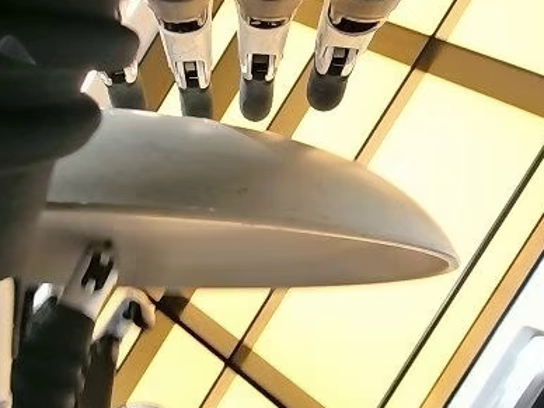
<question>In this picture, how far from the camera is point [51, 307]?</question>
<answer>Approx. 20.9 cm.</answer>
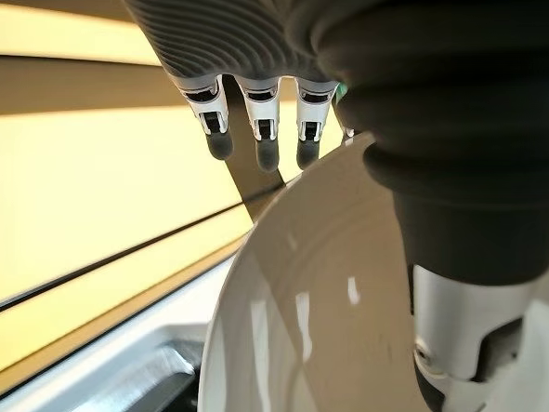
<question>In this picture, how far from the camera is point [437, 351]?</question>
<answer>Approx. 8.2 cm.</answer>
